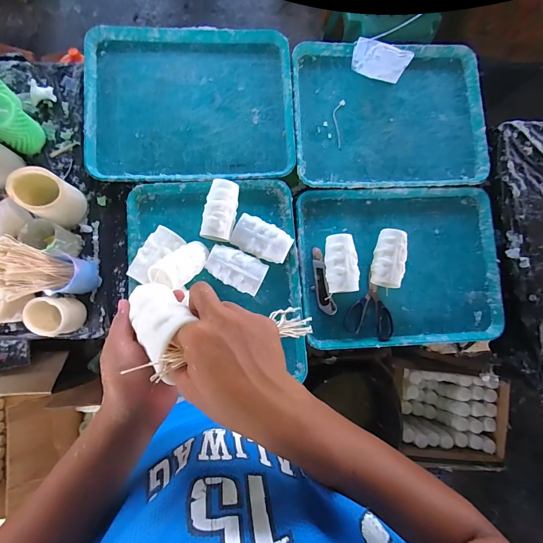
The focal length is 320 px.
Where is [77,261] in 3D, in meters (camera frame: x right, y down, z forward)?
(-0.346, -0.018, 0.574)

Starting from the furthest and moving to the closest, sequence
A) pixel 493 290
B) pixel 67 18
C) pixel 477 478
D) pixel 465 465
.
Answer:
pixel 67 18 > pixel 477 478 > pixel 465 465 > pixel 493 290

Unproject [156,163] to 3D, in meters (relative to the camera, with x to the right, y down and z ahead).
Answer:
(-0.248, -0.233, 0.692)

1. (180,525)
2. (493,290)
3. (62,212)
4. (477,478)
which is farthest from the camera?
(477,478)

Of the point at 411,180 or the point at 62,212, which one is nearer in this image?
the point at 62,212

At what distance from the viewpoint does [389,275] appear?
2.149ft

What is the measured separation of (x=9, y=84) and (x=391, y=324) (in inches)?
37.62

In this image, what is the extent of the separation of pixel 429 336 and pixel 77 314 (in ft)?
2.316

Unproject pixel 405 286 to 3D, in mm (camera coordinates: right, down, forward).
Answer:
(291, 33, 700)

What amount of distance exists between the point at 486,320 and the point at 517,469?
3.778 ft

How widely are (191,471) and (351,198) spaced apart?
59.3 centimetres

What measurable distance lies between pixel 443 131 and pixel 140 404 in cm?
82.3

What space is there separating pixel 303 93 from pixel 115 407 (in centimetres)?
71.8

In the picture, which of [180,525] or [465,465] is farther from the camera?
[465,465]

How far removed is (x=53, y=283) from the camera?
1.854 ft

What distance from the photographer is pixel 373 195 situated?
2.348 feet

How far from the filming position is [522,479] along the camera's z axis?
135.6 cm

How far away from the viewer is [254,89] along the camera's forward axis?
725 millimetres

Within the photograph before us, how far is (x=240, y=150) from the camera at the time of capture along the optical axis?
0.706 metres

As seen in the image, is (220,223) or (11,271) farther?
(220,223)

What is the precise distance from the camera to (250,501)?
286 millimetres

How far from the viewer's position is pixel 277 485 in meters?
0.311

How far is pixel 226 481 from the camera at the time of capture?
0.302 metres
